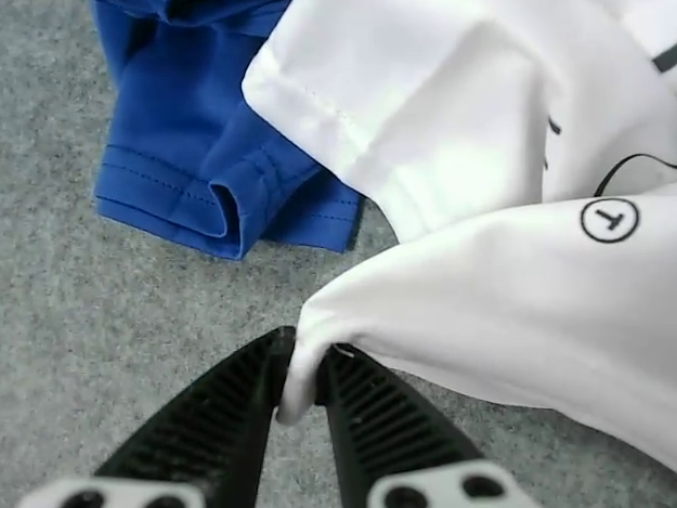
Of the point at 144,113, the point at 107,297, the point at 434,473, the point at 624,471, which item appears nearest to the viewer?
the point at 434,473

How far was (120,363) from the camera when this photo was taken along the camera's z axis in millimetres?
203

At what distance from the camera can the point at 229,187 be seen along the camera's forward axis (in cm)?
15.6

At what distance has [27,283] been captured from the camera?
0.708 feet

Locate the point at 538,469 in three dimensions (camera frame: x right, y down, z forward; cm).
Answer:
(6.4, 6.9, 16.0)

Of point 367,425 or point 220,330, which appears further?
point 220,330

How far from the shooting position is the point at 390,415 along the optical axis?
94mm

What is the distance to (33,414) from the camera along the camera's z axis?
21.6 centimetres

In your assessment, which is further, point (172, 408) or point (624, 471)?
point (624, 471)

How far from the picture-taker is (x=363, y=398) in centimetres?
10.1

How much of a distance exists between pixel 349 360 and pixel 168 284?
10.9cm

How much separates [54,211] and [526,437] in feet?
0.674

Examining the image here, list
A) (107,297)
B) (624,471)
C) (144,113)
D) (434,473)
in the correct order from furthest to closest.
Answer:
(107,297) → (144,113) → (624,471) → (434,473)

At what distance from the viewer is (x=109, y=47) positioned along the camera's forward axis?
0.191 meters

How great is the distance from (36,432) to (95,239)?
0.091 m

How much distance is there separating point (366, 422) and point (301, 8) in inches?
4.50

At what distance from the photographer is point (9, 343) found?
8.62 inches

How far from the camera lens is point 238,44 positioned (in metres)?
0.178

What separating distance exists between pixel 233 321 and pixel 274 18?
10.9 cm

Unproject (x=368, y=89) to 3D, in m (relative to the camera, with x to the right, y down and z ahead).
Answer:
(0.009, -0.049, 0.148)

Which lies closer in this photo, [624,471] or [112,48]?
[624,471]

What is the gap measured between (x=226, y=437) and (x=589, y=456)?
0.404 ft

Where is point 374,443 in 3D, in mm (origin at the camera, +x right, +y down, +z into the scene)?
(6, 34, 89)
